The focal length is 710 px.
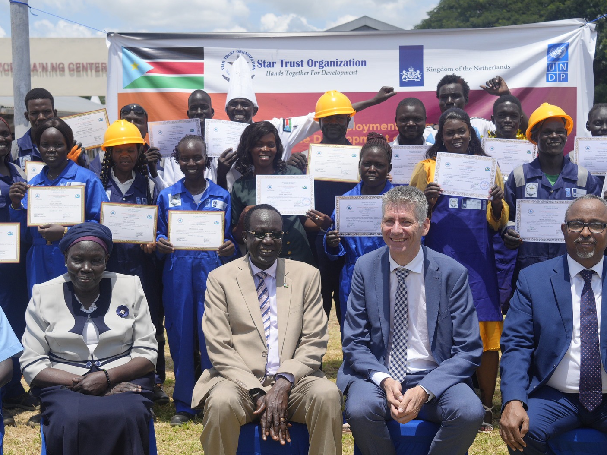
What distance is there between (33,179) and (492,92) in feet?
18.7

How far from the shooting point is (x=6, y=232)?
18.6ft

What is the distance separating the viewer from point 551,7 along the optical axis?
1536 inches

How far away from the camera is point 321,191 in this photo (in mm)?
6454

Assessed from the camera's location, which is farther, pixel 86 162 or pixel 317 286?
pixel 86 162

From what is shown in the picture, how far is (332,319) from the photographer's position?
10.6m

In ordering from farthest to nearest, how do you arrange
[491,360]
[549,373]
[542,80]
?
1. [542,80]
2. [491,360]
3. [549,373]

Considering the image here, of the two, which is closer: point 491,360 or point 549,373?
point 549,373

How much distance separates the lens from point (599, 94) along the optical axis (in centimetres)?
3235

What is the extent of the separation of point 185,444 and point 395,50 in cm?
630

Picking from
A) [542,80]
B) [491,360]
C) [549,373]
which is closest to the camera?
[549,373]

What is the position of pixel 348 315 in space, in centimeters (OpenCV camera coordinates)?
(29, 57, 456)

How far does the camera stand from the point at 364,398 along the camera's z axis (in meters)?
4.20

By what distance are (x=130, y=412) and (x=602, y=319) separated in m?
2.85

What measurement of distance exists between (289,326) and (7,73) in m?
25.7

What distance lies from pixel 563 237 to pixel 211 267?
2.81m

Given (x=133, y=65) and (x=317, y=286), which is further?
(x=133, y=65)

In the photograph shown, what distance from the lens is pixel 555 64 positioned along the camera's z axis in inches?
377

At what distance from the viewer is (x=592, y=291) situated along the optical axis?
4.38m

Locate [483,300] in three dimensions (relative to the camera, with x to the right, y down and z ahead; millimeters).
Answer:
(1448, 586, 5734)

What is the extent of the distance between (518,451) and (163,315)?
3.57 meters

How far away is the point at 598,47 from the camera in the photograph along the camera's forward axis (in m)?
28.7

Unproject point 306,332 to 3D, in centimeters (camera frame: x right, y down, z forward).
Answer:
(2, 69, 463)
